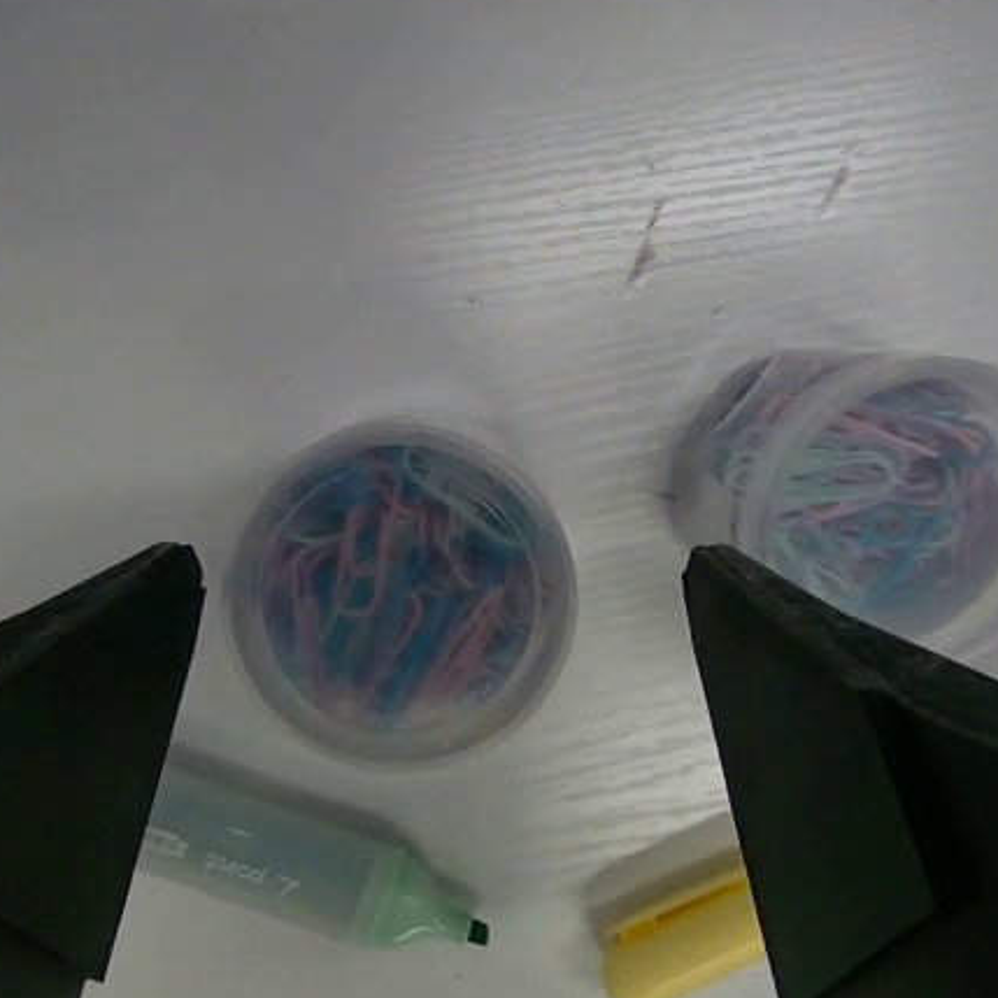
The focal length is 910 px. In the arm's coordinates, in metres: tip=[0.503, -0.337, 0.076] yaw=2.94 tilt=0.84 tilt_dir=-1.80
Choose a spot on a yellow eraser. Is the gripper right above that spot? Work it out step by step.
Yellow eraser: at (678, 927)
Going straight down, the gripper lands at: (439, 553)
Offset right in the picture ≈ 0.050 m
Offset up in the picture ≈ -0.086 m
Picture right, in the arm's axes = (cos(yaw), sin(yaw)) = (cos(2.94), sin(2.94)) = (-0.980, 0.200)
Picture up, in the arm's axes = (-sin(yaw), cos(yaw)) = (-0.200, -0.980)
Move = offset right × picture right + offset up × picture up = 0.050 × (-0.980, 0.200) + (-0.086) × (-0.200, -0.980) = (-0.032, 0.094) m
Goal = tip + move = (0.503, -0.337) + (-0.032, 0.094) = (0.471, -0.243) m
Distance to move = √((-0.032)² + 0.094²) = 0.099 m
Lined up (within 0.02 m)? 0.099 ≥ 0.02, so no
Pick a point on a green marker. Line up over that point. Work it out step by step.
Green marker: at (294, 868)
Going straight down, the gripper lands at: (439, 553)
Offset right in the picture ≈ -0.031 m
Offset up in the picture ≈ -0.072 m
Picture right, in the arm's axes = (cos(yaw), sin(yaw)) = (cos(2.94), sin(2.94)) = (-0.980, 0.200)
Picture up, in the arm's axes = (-sin(yaw), cos(yaw)) = (-0.200, -0.980)
Move = offset right × picture right + offset up × picture up = -0.031 × (-0.980, 0.200) + (-0.072) × (-0.200, -0.980) = (0.045, 0.064) m
Goal = tip + move = (0.503, -0.337) + (0.045, 0.064) = (0.548, -0.273) m
Distance to move = √(0.045² + 0.064²) = 0.078 m
Lined up already (within 0.02 m)? 0.078 ≥ 0.02, so no
